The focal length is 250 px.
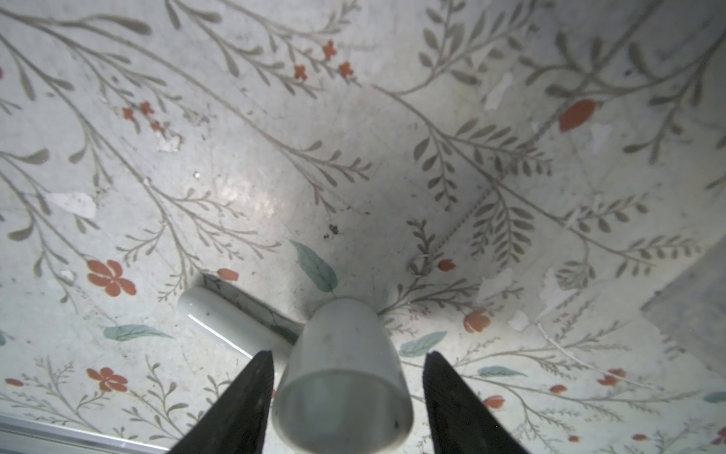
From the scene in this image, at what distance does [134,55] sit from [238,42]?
30 mm

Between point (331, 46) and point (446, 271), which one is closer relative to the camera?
point (331, 46)

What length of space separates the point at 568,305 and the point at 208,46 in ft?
0.52

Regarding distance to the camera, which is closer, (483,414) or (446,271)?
(483,414)

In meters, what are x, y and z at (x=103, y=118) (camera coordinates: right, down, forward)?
(-0.076, -0.030, 0.079)

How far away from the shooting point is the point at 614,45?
7.1cm

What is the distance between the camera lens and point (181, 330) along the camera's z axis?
4.51 inches

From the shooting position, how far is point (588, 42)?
71 mm

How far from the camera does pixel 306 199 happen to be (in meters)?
0.09

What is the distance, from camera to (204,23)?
0.07 meters

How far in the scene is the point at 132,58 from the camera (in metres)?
0.07

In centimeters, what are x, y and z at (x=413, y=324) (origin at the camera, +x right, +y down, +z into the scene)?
(2.8, 4.3, 11.2)

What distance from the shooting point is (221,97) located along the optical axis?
77 mm

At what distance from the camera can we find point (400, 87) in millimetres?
75

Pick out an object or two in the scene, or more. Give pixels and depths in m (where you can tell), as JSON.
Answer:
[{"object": "small white bowl", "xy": [341, 377]}, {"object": "white pestle", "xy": [224, 318], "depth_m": 0.099}]

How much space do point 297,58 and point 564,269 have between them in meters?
0.12

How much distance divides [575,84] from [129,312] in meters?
0.18

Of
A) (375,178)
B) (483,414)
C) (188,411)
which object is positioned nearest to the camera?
(483,414)
